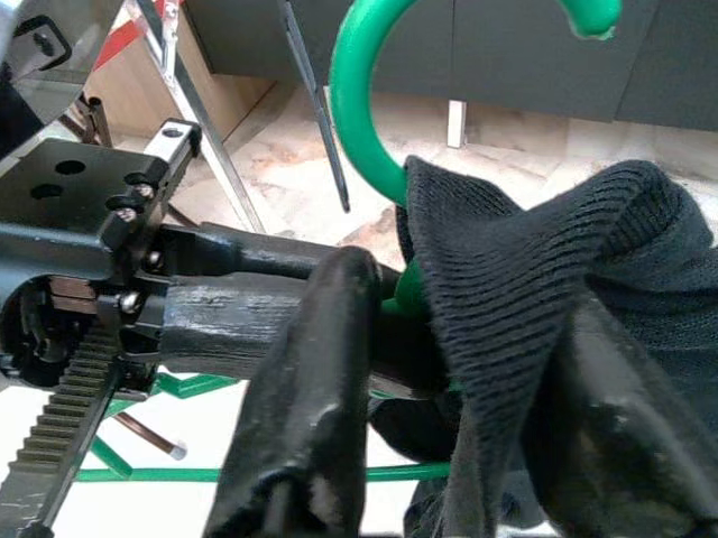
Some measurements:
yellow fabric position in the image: yellow fabric not found
the hook @ 359,102 camera depth: 8 centimetres
estimated depth of pixel 596,181: 7 centimetres
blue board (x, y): blue board not visible
